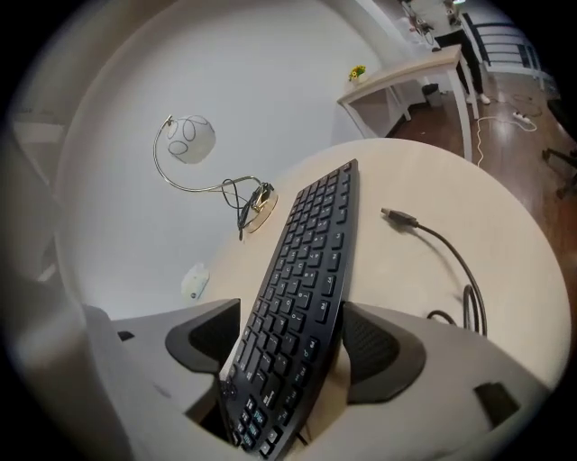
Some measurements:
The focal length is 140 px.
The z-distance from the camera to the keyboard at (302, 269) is 14.4 centimetres.
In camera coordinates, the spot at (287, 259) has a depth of 17.6 centimetres.
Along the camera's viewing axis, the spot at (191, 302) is 48.2 centimetres out.
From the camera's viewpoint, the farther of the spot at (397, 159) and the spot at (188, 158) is the spot at (188, 158).
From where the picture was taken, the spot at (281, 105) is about 83.2 centimetres away.
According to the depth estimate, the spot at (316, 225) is 16.7 centimetres from the camera.
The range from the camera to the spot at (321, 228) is 15.7 centimetres.
